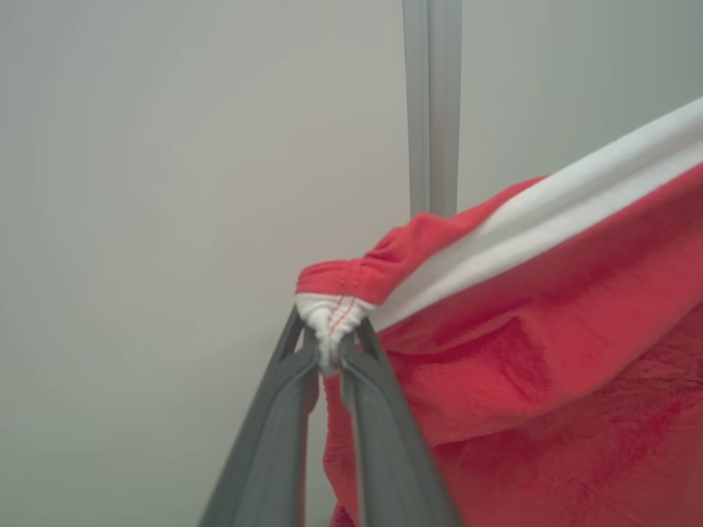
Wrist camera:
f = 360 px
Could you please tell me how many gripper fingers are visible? Two
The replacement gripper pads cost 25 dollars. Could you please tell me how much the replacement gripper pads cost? 25 dollars
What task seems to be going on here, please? Handling a garment, perhaps folding or hanging
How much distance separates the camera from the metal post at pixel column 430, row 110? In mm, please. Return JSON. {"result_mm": 336}
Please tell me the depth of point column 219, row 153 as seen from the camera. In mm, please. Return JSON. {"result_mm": 263}
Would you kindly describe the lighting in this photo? Soft, even and slightly dim
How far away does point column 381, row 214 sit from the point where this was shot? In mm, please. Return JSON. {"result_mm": 353}
